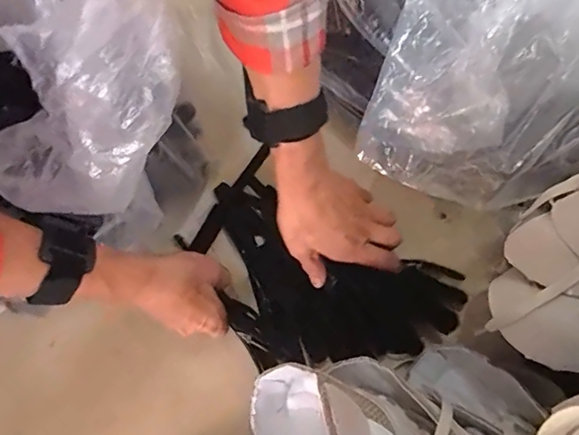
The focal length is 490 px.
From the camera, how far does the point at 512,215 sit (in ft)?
1.46

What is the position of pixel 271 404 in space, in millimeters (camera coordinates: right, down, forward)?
(-14, 152, 393)

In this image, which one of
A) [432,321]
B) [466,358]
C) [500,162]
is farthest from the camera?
[432,321]

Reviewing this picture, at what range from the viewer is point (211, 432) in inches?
17.58

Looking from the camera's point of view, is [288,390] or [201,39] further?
[201,39]

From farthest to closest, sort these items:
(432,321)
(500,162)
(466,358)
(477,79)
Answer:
(432,321)
(466,358)
(477,79)
(500,162)

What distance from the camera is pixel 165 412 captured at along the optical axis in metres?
0.45

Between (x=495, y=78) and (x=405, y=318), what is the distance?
0.763ft

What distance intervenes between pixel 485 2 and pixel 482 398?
320 mm

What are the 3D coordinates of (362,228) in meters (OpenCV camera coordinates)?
(0.065, 0.010, 0.434)

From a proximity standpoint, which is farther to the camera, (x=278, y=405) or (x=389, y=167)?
(x=278, y=405)

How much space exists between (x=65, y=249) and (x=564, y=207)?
0.34 metres

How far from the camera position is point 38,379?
466 mm

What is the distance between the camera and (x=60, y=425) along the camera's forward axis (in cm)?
45.8

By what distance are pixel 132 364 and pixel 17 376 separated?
0.365 ft

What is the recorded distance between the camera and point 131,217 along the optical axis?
394mm

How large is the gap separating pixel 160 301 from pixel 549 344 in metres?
0.28

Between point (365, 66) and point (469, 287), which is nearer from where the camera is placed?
point (365, 66)

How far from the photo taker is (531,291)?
340mm

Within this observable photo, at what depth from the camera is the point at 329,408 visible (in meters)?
0.34

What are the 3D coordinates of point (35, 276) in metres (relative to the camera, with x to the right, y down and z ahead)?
(-0.163, 0.038, 0.315)

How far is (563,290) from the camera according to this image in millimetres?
324

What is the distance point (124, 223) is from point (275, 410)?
7.67 inches
